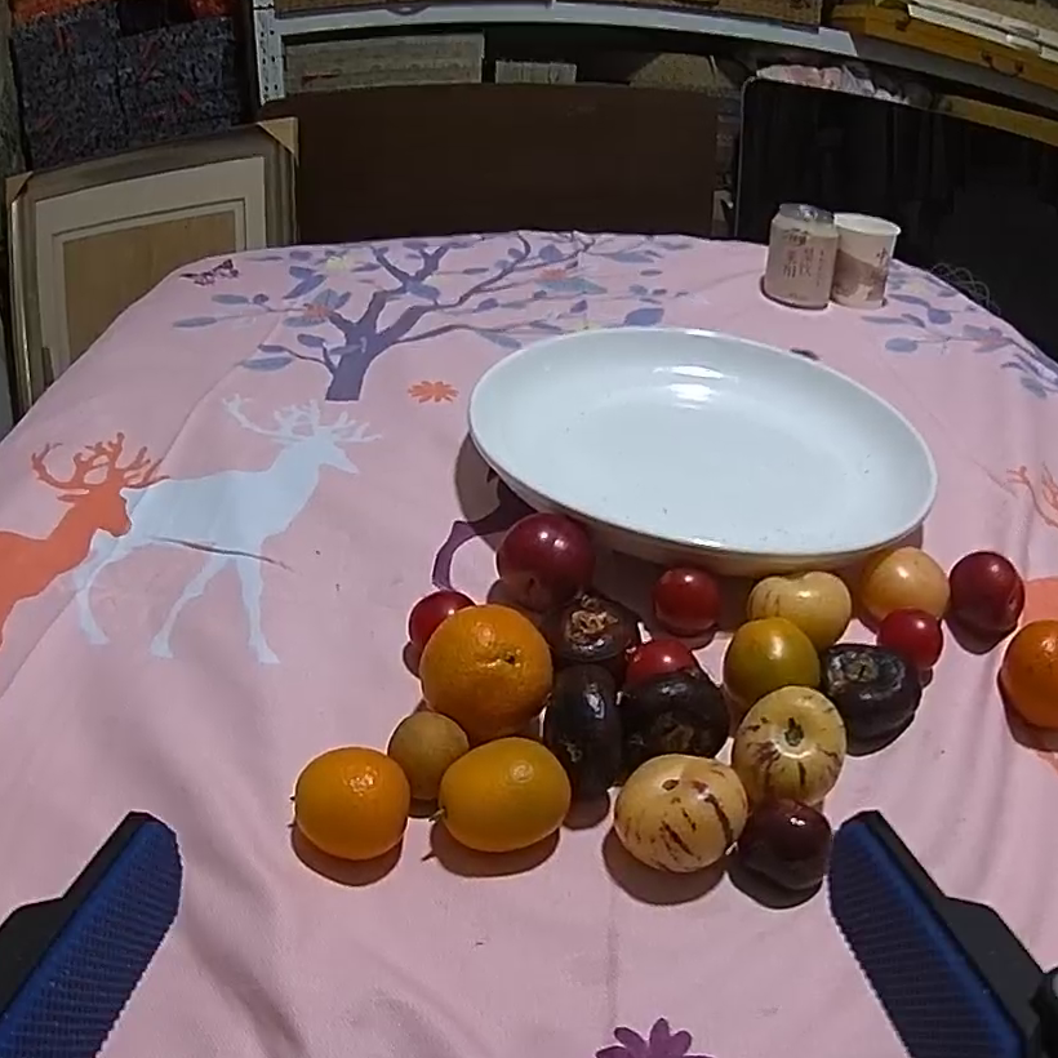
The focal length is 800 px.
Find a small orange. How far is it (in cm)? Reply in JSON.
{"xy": [505, 791], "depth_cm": 23.6}
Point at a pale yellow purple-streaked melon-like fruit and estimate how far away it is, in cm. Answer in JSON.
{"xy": [683, 810], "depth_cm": 22.1}
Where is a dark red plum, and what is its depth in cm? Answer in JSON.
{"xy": [786, 845], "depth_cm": 22.3}
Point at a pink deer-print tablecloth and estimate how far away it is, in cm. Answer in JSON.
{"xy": [386, 1043], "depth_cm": 18.8}
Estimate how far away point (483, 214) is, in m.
1.420
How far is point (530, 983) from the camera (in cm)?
20.8
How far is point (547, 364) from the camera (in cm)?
47.5
